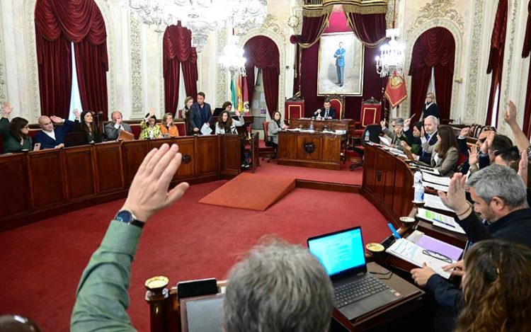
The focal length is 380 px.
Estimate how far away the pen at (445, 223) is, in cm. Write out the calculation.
Opposite edges: (432, 219), (455, 226)
True span parallel to the image plane ≈ 17.3 cm
Apparent span = sqrt((455 - 432)^2 + (226 - 219)^2) = 24 px
Distance = focal length * true span / apparent span = 380 * 17.3 / 24 = 273.9 cm
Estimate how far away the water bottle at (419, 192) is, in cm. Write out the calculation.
Opposite edges: (419, 182), (418, 203)
True span parallel to the image plane ≈ 19.3 cm
Apparent span = sqrt((419 - 418)^2 + (203 - 182)^2) = 21 px
Distance = focal length * true span / apparent span = 380 * 19.3 / 21 = 349.2 cm
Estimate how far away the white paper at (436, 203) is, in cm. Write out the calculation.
Opposite edges: (423, 205), (453, 210)
True span parallel to the image plane ≈ 26.1 cm
Apparent span = sqrt((453 - 423)^2 + (210 - 205)^2) = 30 px
Distance = focal length * true span / apparent span = 380 * 26.1 / 30 = 330.6 cm
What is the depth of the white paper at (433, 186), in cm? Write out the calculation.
Opposite edges: (422, 183), (448, 188)
True span parallel to the image plane ≈ 26.4 cm
Apparent span = sqrt((448 - 422)^2 + (188 - 183)^2) = 26 px
Distance = focal length * true span / apparent span = 380 * 26.4 / 26 = 385.8 cm
